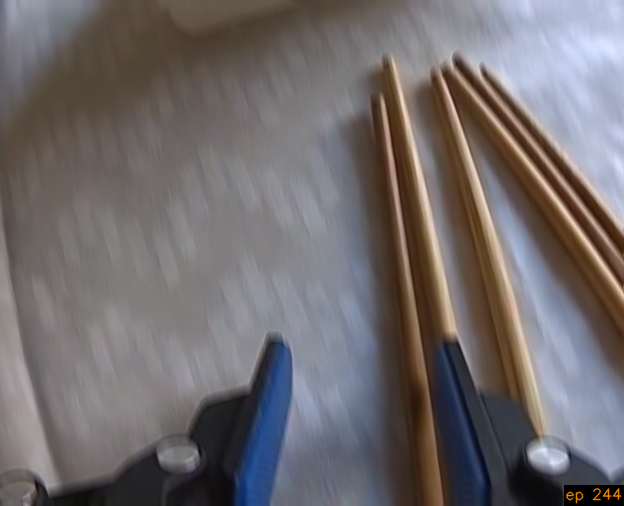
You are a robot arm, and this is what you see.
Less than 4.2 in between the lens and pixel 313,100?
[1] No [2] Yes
[1]

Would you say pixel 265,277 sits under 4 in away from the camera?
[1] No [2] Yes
[1]

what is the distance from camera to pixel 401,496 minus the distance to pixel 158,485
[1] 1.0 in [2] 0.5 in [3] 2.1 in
[3]

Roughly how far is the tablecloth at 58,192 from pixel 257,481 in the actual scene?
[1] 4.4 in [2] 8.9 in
[1]

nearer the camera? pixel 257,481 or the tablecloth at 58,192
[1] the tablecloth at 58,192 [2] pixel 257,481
[2]

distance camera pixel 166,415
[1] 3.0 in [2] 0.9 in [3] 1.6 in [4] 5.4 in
[4]

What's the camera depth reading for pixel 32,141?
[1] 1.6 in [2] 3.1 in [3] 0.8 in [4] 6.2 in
[4]

